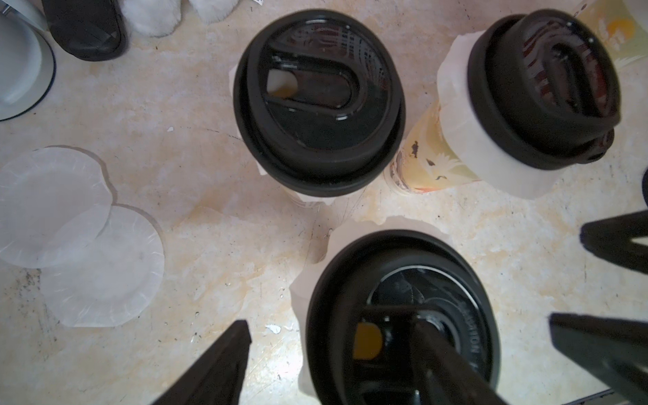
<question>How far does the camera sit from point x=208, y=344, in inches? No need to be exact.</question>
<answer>about 10 in</answer>
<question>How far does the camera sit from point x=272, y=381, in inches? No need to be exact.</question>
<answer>about 10 in</answer>
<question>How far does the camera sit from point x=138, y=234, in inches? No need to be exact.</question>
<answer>about 10 in</answer>
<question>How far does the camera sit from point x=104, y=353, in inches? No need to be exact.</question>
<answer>about 9 in</answer>
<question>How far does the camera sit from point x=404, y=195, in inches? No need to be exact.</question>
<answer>about 12 in</answer>
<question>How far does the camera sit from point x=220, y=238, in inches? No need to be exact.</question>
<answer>about 11 in</answer>
